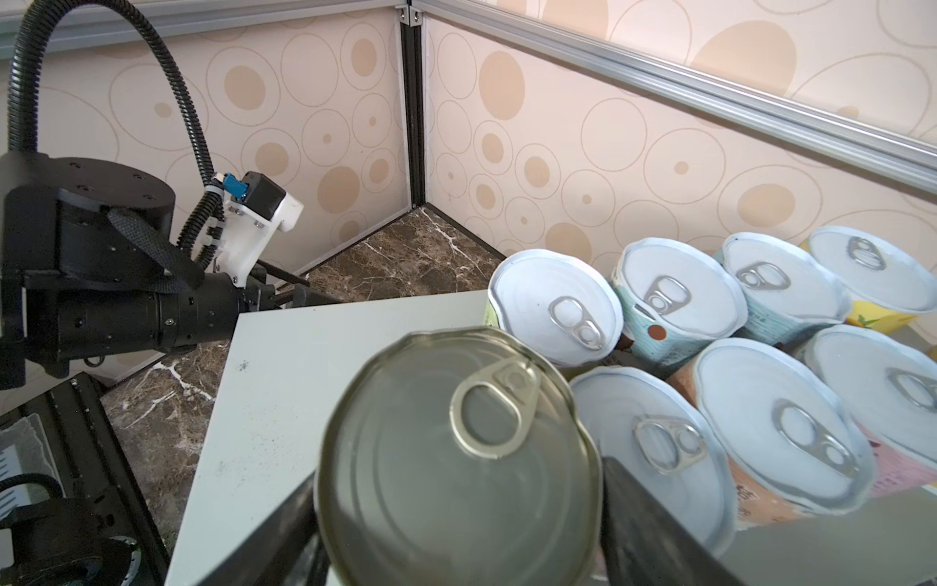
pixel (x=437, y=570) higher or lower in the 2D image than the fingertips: lower
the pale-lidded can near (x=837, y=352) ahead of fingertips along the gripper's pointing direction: 8.2 centimeters
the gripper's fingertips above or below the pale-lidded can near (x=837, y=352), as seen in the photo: below
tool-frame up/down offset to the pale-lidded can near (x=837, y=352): 2.2 centimeters down
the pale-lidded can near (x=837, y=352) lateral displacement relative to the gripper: 20.4 centimeters right
